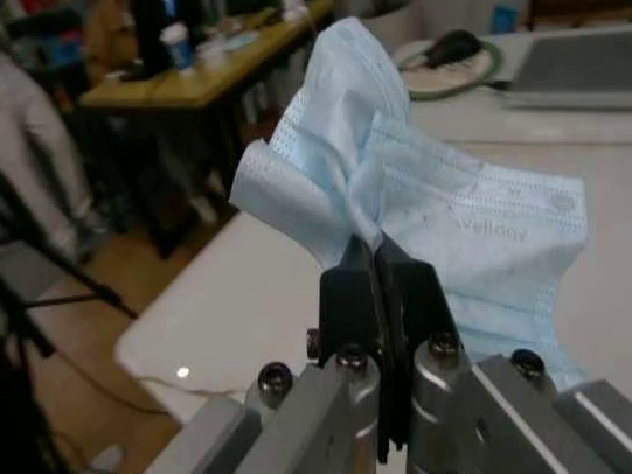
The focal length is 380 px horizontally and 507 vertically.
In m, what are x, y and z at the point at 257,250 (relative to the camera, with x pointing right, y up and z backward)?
(-0.078, -0.014, -0.520)

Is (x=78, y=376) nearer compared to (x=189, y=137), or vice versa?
(x=78, y=376)

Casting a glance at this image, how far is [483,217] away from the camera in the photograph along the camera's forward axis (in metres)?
0.148

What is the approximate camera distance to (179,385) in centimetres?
39.8

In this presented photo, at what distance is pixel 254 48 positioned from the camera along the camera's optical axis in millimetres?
1456

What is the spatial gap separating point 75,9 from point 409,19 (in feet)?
6.982

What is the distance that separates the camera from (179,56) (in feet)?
4.723

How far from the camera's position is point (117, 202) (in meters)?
2.497

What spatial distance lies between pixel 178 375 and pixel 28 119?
2.437 meters

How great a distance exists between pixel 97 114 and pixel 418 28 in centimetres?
181.9

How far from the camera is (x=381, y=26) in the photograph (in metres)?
2.227

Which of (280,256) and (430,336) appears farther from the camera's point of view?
(280,256)

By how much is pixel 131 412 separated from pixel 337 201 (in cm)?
161.9

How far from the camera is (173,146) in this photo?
2000 millimetres

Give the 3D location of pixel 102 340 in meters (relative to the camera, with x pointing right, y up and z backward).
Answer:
(-1.032, -0.375, -1.852)

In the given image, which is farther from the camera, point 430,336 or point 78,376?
point 78,376

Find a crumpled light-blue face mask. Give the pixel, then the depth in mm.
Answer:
[428,202], 152 mm

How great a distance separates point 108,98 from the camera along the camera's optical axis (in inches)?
64.66
